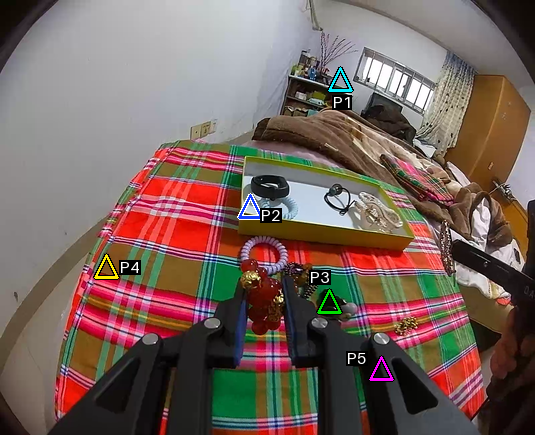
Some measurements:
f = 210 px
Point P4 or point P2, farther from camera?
Point P2.
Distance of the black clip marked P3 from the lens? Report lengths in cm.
About 18.8 centimeters.
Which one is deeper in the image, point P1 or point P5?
Point P1.
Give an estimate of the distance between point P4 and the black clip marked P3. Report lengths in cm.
About 23.4 centimeters.
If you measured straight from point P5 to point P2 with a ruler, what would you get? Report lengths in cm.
About 25.4 centimeters.
